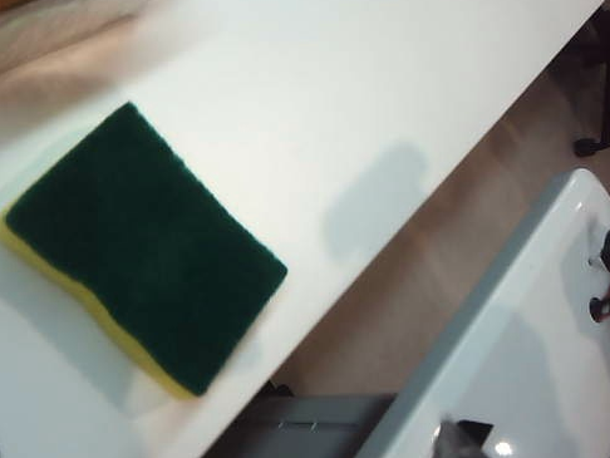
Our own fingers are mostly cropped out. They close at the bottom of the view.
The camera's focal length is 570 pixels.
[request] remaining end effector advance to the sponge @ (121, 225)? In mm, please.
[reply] 124
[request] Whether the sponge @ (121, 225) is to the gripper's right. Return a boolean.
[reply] false
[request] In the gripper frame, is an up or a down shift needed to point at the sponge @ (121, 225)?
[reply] down
